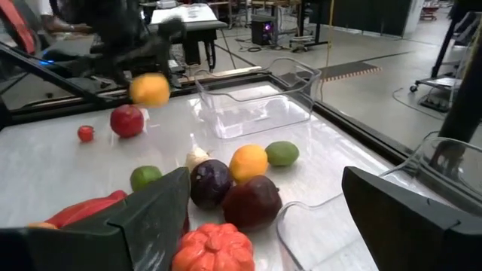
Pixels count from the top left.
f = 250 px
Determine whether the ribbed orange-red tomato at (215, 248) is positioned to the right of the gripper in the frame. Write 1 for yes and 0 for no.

0

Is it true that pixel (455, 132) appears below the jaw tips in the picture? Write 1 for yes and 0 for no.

0

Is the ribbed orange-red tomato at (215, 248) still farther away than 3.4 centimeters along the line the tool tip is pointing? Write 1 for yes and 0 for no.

1

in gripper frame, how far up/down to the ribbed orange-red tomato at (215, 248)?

12.1 centimeters down

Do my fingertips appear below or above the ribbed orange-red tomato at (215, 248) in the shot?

above

